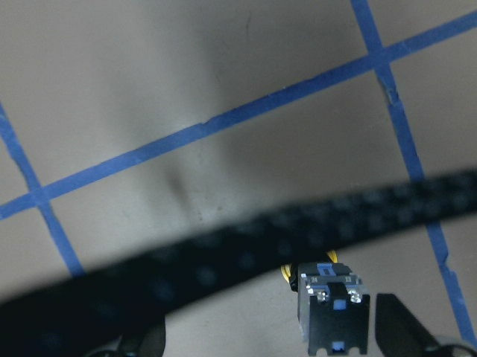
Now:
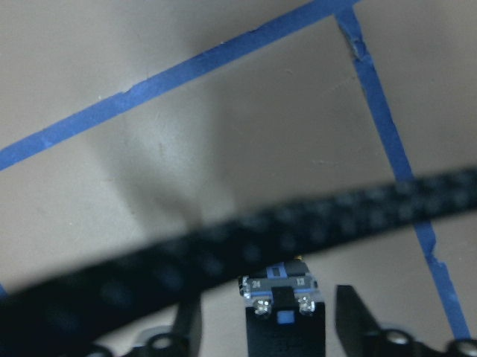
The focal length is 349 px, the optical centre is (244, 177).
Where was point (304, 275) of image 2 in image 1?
[349, 275]
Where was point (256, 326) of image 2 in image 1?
[315, 312]
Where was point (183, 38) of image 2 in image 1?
[254, 83]
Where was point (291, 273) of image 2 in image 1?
[338, 273]
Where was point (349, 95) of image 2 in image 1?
[383, 132]
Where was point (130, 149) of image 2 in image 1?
[203, 168]
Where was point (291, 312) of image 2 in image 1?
[344, 301]
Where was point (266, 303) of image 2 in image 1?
[323, 294]
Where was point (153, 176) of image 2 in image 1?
[220, 190]
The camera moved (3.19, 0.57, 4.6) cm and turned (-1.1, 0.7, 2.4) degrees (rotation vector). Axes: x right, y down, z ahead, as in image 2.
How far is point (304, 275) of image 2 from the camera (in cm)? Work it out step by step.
Same point in image 1: (349, 275)
Lens distortion: small
With the camera's turn undone = (349, 275) rotated by (1.1, -0.7, -2.4) degrees = (348, 263)
Parallax in x = 348 - 304 = 44 px
Pixels from centre = 348 - 244 = 104 px
Depth = (focal length × move right - pixels from centre × move ahead) / parallax = (349 × 3.19 - 104 × 4.6) / 44 = (1113.31 - 478.4) / 44 = 634.91 / 44 = 14.4 cm
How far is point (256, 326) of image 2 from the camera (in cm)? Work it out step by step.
Same point in image 1: (315, 312)
Lens distortion: small
With the camera's turn undone = (315, 312) rotated by (1.1, -0.7, -2.4) degrees = (315, 301)
Parallax in x = 315 - 256 = 59 px
Pixels from centre = 315 - 244 = 71 px
Depth = (focal length × move right - pixels from centre × move ahead) / parallax = (349 × 3.19 - 71 × 4.6) / 59 = (1113.31 - 326.6) / 59 = 786.71 / 59 = 13.3 cm
